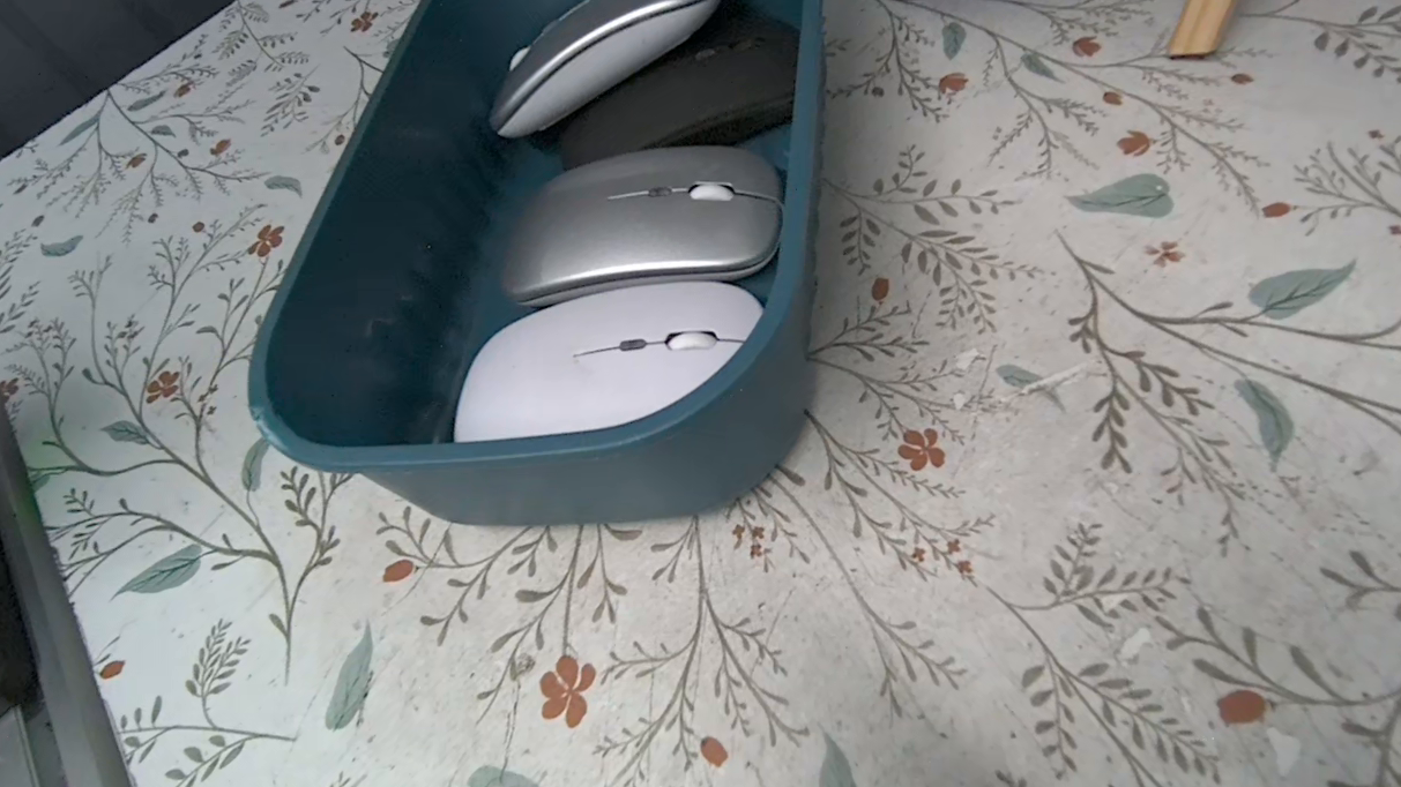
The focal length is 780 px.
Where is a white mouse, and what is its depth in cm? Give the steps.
Location: (649, 9)
Edge pixels: (578, 3), (625, 77)
Apparent span = sqrt((625 - 578)^2 + (77 - 3)^2) = 88 px
Actual span ≈ 3.4 cm
Depth = focal length * actual span / apparent span = 780 * 3.4 / 88 = 30.1 cm
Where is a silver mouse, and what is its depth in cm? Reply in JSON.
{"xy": [672, 211], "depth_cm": 26.9}
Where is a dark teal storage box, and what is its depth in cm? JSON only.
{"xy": [388, 308], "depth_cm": 26.9}
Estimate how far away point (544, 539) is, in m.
0.249
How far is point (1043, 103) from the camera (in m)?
0.297
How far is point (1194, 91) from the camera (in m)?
0.283
